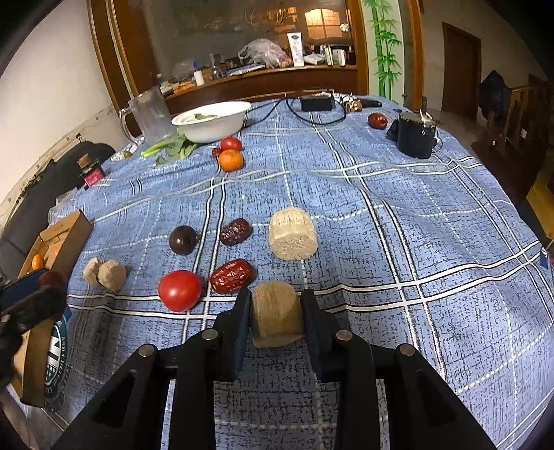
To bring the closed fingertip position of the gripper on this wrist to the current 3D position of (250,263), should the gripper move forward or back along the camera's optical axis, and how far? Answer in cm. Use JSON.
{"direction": "forward", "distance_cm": 3.4}

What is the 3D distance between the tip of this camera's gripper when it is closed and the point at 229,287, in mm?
34

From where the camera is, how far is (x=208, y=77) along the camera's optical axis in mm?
801

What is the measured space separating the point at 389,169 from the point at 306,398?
0.237 meters

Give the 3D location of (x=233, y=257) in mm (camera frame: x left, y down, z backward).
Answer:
(33, 15, -170)

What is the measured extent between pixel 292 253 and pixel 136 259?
161 millimetres

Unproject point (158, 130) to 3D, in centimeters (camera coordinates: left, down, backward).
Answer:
(25.8, -24.2, -37.9)

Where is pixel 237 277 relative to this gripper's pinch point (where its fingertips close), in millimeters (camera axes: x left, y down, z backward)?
(26, -10, -12)

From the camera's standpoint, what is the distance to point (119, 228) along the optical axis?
232mm

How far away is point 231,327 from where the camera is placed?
8.3cm

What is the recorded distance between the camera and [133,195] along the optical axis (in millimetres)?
279

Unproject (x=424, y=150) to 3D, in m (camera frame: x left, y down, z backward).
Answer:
(-0.206, -0.122, -0.218)

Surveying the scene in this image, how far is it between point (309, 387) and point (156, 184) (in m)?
0.319

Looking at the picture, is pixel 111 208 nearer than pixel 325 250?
No

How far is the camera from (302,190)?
0.208 meters

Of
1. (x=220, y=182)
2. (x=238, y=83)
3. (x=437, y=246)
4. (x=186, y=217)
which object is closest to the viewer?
(x=437, y=246)

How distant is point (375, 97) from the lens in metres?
0.452

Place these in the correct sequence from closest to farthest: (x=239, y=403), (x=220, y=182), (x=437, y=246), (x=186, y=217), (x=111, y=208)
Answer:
(x=239, y=403), (x=437, y=246), (x=186, y=217), (x=220, y=182), (x=111, y=208)

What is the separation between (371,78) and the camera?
2.278ft

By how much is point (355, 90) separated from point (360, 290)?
87.8 cm

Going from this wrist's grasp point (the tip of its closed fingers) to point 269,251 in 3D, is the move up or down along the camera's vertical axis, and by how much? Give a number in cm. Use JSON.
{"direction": "up", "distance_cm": 2.7}

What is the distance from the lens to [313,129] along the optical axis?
0.322 m

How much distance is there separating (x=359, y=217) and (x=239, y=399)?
16.3 centimetres

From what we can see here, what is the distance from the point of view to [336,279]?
139 mm

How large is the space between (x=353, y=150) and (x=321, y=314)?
24.0 cm

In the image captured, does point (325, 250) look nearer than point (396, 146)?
Yes

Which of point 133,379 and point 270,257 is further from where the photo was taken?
point 270,257
